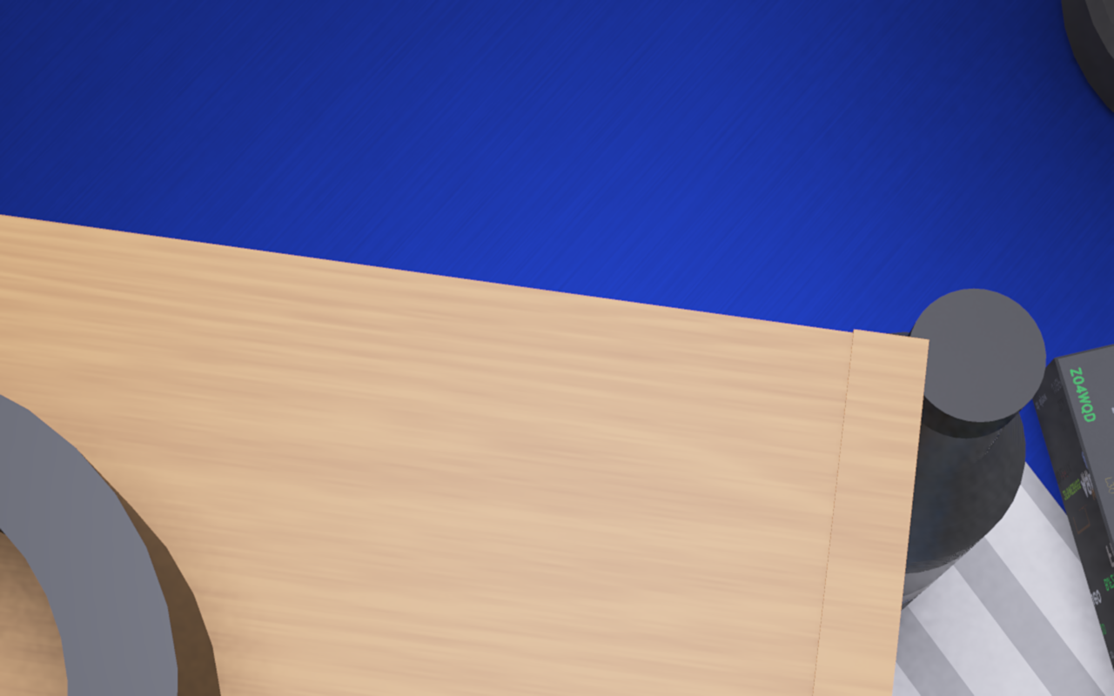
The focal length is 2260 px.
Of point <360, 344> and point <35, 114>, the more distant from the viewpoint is point <35, 114>.
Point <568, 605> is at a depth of 38.2 cm.
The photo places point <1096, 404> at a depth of 68.7 cm.
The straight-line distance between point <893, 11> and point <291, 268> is 41.1 cm.
